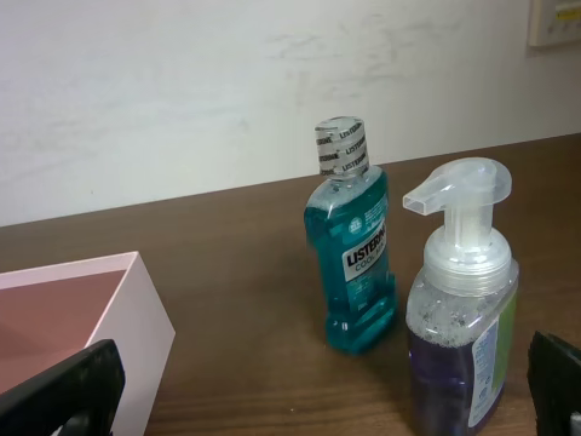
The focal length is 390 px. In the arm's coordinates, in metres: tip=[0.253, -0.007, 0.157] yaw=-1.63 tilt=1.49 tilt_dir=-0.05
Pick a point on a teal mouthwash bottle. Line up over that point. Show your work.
Teal mouthwash bottle: at (344, 216)
Spot straight below the gripper: below the picture
Error right in the picture ≈ 0.014 m
Error up in the picture ≈ 0.153 m
Picture right, in the arm's axes = (cos(yaw), sin(yaw)) = (cos(-1.63), sin(-1.63)) = (-0.059, -0.998)
Picture up, in the arm's axes = (-sin(yaw), cos(yaw)) = (0.998, -0.059)
Move = error right × picture right + error up × picture up = 0.014 × (-0.059, -0.998) + 0.153 × (0.998, -0.059) = (0.152, -0.023) m
Goal = tip + move = (0.253, -0.007) + (0.152, -0.023) = (0.405, -0.030) m
Length of the move = √(0.152² + (-0.023)²) = 0.154 m
Lined up to begin with (within 0.02 m)? 0.154 ≥ 0.02, so no
